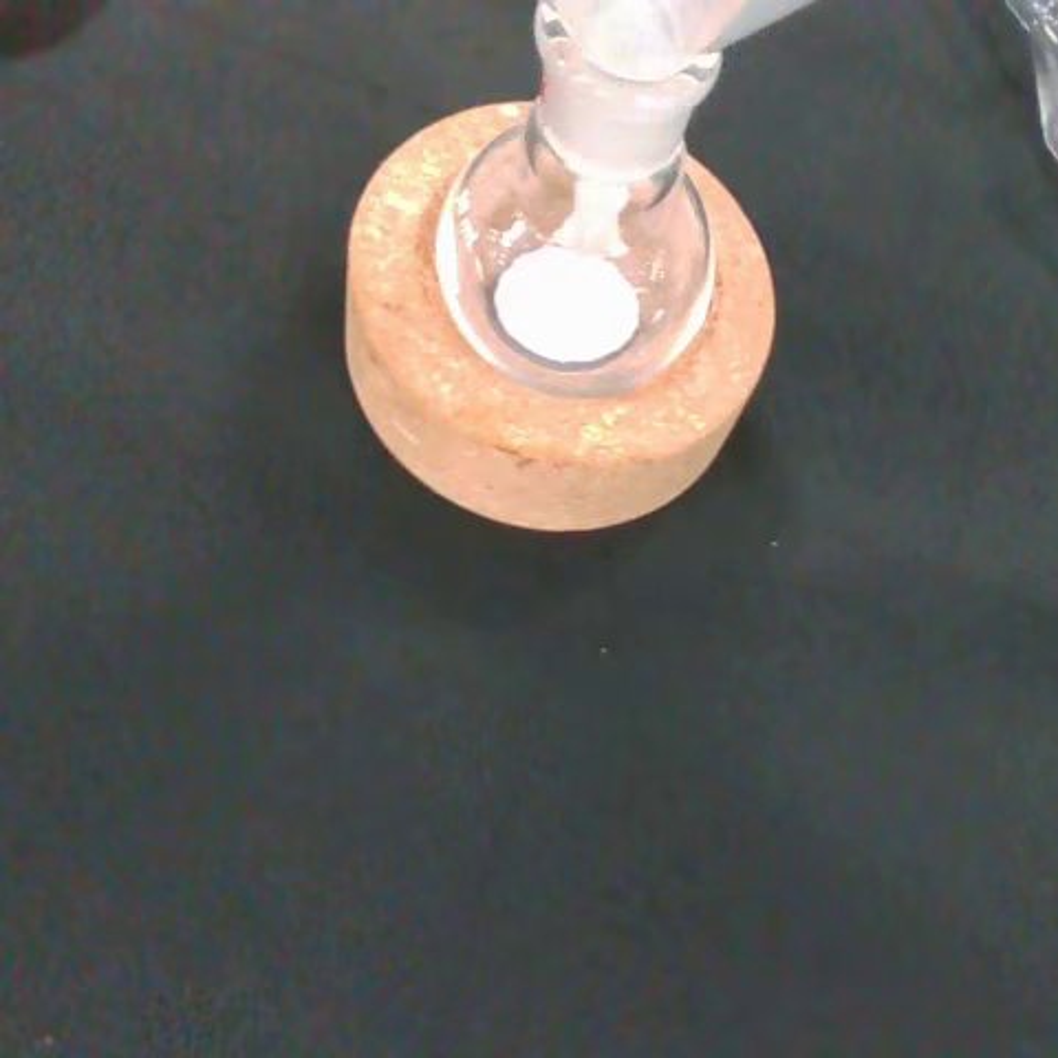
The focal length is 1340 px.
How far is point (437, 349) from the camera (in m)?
0.23
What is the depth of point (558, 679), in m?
0.25
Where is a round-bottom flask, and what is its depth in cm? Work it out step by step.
Location: (576, 263)
Opposite edges: (468, 169), (712, 250)
Apparent size = √((712 - 468)² + (250 - 169)²) = 257 px
Real size ≈ 4.5 cm
Distance = focal length · real size / apparent size = 1340 · 4.5 / 257 = 23.5 cm
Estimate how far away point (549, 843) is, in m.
0.23
